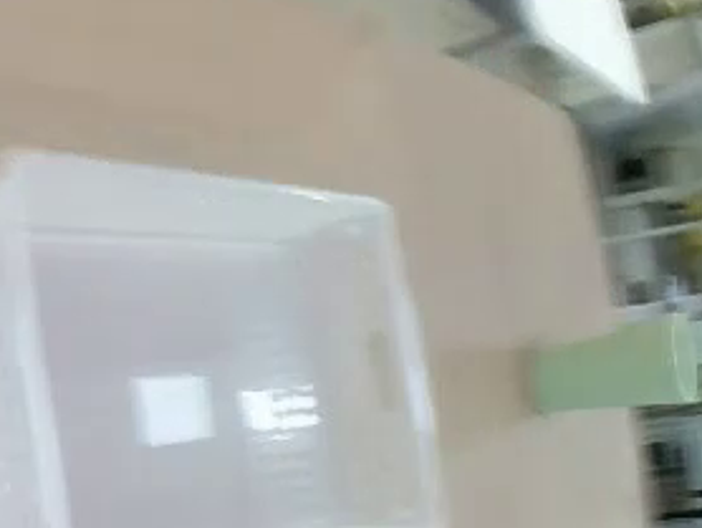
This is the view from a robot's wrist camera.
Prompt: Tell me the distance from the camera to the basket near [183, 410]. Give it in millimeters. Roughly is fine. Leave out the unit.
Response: 486

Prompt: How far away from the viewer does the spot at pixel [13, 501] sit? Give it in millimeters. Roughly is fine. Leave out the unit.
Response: 343

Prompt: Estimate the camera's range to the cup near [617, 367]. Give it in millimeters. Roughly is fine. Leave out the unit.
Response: 832

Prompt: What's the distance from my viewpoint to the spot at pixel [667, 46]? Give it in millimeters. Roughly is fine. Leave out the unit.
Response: 3625

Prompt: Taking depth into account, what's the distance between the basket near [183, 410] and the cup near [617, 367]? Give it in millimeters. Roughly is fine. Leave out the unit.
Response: 487

